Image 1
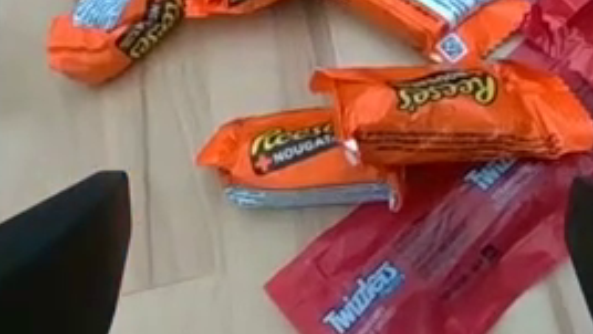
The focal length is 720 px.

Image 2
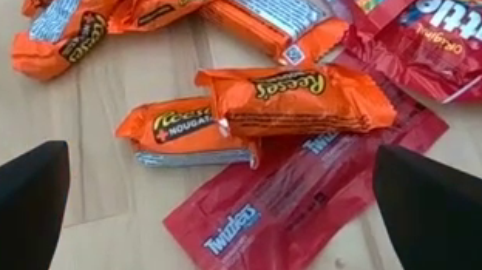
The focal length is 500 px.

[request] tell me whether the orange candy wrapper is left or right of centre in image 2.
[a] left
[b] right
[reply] [b] right
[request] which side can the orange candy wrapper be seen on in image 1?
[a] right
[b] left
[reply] [a] right
